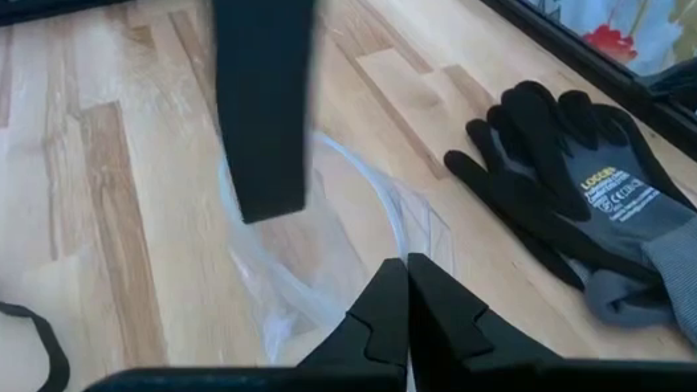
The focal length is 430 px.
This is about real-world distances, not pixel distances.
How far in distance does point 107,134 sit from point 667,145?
0.465m

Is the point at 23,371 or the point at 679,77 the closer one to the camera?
the point at 23,371

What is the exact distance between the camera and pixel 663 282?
9.71 inches

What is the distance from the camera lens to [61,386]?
0.237 metres

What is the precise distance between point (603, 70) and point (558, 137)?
0.409 ft

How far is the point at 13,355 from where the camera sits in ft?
0.819

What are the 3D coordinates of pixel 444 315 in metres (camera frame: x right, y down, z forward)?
(0.016, 0.020, 0.071)

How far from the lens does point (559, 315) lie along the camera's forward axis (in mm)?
254

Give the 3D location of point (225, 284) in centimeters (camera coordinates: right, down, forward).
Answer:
(-7.7, 5.6, 27.5)

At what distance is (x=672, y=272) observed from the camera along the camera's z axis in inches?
9.61

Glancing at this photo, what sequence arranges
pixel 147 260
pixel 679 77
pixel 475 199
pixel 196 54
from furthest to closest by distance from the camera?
pixel 196 54 > pixel 679 77 > pixel 475 199 > pixel 147 260

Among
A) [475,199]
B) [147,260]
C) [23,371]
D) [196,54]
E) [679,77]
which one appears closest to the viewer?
[23,371]

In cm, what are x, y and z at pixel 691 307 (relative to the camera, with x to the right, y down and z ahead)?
(19.2, 6.3, 23.2)

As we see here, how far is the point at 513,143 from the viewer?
32.5 cm

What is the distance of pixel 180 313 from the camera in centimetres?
26.4

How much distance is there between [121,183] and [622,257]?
1.159ft

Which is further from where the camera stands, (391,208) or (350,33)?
(350,33)

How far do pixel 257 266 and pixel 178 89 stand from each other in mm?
215

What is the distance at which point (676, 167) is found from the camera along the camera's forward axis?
1.077ft

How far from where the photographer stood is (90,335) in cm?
25.6

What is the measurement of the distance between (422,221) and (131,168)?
0.228m

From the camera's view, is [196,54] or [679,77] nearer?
[679,77]

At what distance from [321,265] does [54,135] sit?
0.867ft
